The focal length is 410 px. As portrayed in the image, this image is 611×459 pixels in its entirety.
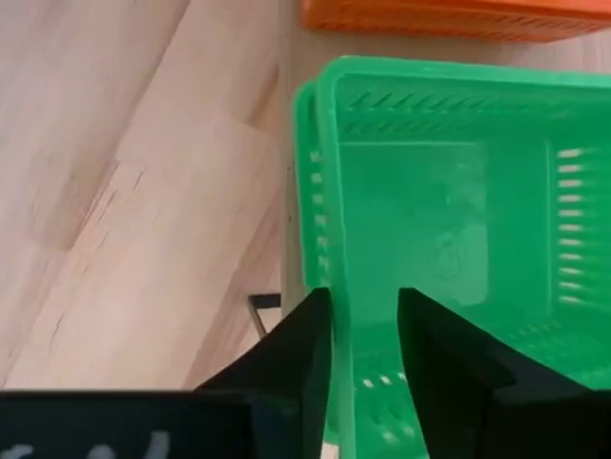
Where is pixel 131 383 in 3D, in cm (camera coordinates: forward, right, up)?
(31.2, -12.8, -11.4)

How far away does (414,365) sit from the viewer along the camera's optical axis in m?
0.089

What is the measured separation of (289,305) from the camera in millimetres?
186

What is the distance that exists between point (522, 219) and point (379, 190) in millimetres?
79

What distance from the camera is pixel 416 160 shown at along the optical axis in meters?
0.183

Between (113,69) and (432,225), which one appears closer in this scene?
(432,225)

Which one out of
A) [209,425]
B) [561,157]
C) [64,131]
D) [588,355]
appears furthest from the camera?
[64,131]

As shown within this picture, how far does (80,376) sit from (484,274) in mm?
283

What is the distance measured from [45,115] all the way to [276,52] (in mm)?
168

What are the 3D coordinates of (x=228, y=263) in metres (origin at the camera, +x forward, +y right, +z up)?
(0.323, -0.059, -0.026)

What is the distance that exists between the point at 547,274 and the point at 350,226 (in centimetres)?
11.3

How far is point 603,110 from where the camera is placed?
165 mm

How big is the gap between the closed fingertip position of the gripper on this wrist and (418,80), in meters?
0.067

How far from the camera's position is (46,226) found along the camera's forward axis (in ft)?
0.963

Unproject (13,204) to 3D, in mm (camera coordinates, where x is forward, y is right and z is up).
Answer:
(288, -196, 17)

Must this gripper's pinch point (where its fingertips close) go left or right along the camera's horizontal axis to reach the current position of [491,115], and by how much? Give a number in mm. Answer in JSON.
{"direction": "right", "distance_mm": 58}

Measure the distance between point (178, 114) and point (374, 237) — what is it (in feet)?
0.653

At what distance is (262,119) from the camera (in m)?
0.322

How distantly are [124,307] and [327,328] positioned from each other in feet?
0.869

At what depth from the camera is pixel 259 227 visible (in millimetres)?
327

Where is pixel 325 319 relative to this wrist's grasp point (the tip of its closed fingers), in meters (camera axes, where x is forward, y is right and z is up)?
(-0.024, -0.014, 0.001)

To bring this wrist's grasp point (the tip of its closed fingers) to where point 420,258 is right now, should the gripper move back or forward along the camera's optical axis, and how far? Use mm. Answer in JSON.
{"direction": "forward", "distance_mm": 78}

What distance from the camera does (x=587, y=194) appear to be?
18.6cm

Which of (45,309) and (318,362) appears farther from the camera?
(45,309)

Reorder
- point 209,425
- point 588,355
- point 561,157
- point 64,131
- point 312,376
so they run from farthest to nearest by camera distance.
1. point 64,131
2. point 561,157
3. point 588,355
4. point 312,376
5. point 209,425

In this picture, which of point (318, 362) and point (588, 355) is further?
point (588, 355)

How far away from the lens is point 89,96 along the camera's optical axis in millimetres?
295
